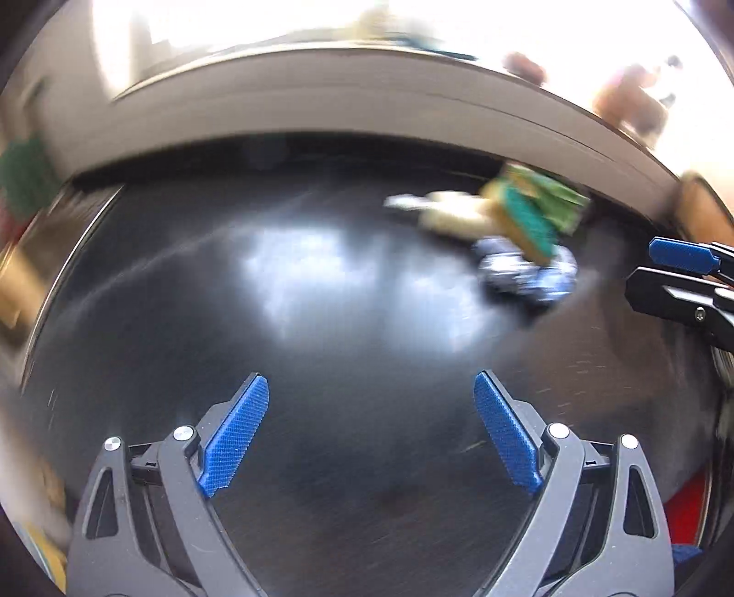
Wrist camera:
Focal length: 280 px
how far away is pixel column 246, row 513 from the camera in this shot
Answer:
14.2cm
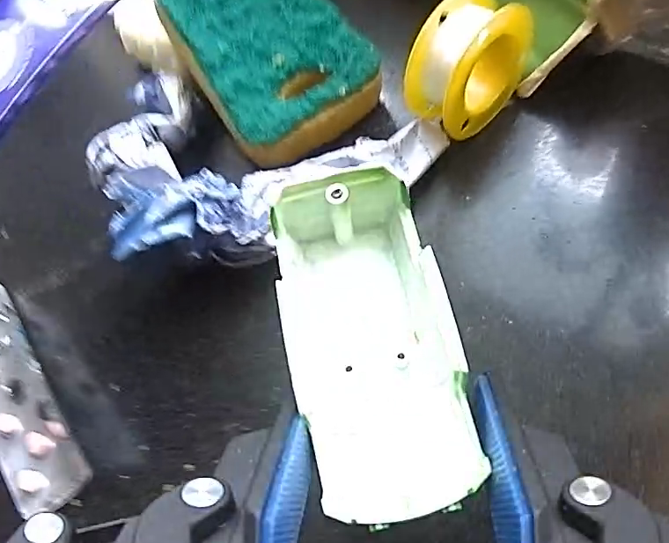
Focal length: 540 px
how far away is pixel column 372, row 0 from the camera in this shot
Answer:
25.3cm
